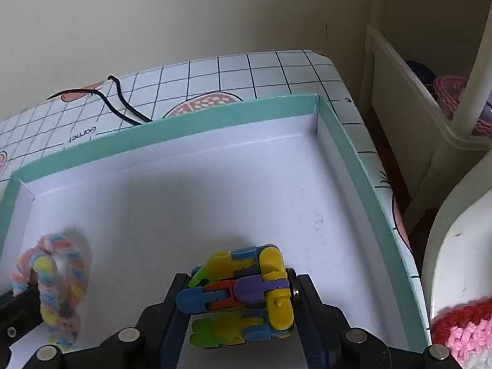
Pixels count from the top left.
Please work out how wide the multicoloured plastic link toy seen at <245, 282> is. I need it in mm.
40mm
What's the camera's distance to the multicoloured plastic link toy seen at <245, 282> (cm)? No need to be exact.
9cm
